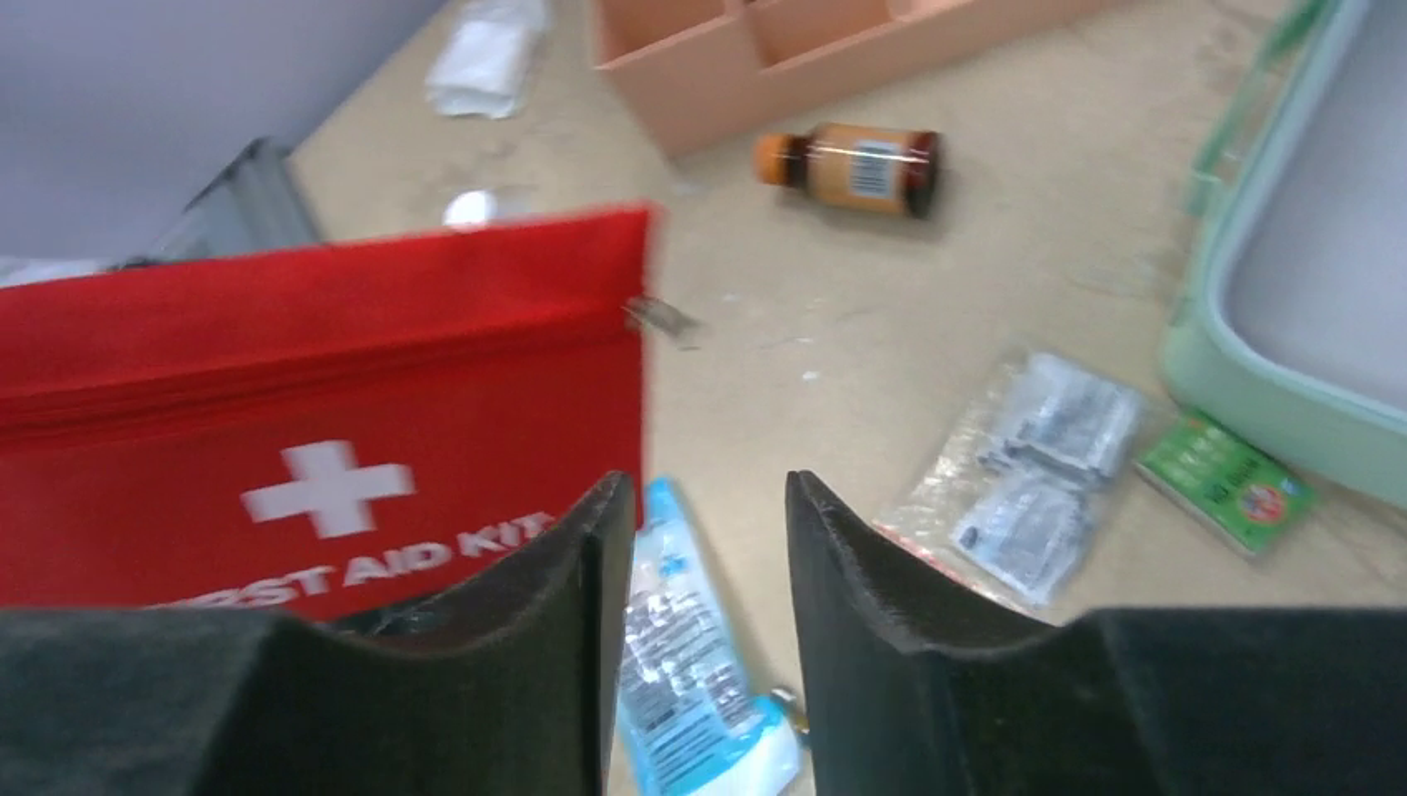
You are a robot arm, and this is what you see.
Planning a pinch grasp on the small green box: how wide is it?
3.6 centimetres

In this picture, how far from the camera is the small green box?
30.0 centimetres

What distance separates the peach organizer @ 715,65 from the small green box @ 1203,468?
31.7 centimetres

